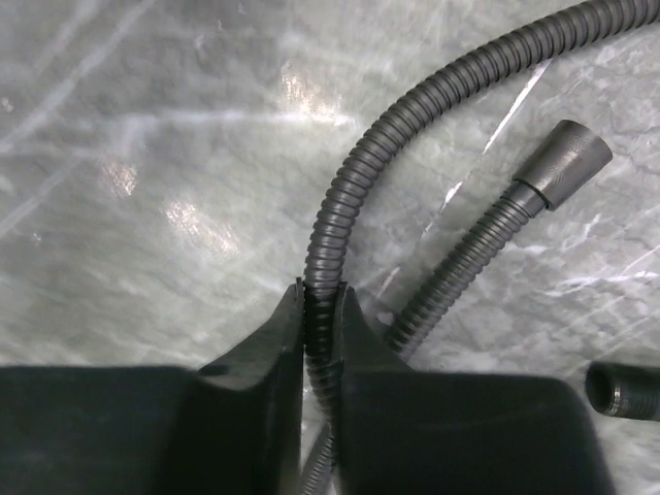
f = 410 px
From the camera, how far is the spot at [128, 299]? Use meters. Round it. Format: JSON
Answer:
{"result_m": 0.16}
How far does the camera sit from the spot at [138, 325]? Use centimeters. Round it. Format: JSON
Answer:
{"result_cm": 17}
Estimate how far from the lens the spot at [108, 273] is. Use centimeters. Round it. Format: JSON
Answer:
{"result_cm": 16}
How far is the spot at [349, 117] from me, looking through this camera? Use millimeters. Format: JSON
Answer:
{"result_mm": 151}
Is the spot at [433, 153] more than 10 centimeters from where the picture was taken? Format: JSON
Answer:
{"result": true}
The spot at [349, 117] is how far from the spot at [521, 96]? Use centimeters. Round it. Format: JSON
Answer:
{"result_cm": 6}
